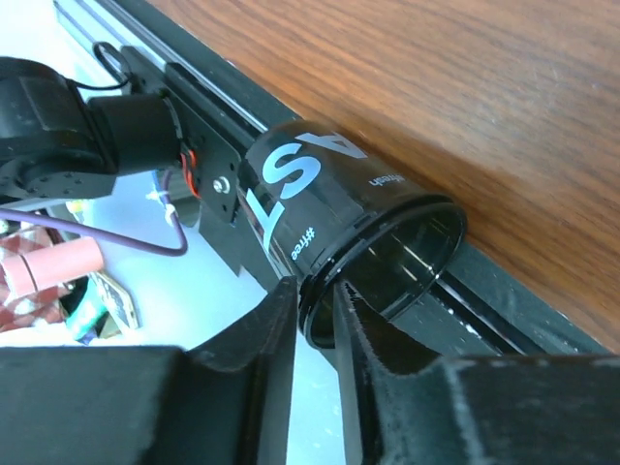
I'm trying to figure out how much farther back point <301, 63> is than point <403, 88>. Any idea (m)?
0.040 m.
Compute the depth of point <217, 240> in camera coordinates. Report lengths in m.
0.346 m.
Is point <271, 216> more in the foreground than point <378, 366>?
Nope.
